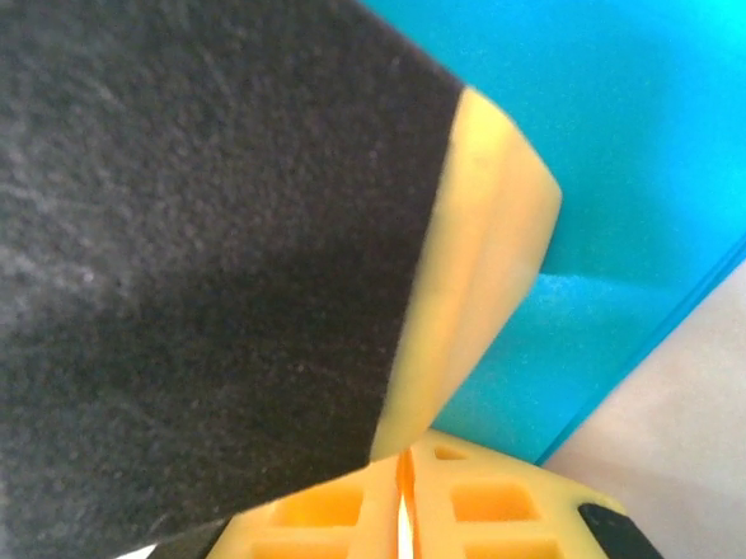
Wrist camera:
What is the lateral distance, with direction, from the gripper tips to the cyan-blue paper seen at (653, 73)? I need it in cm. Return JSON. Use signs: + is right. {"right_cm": 2.9}
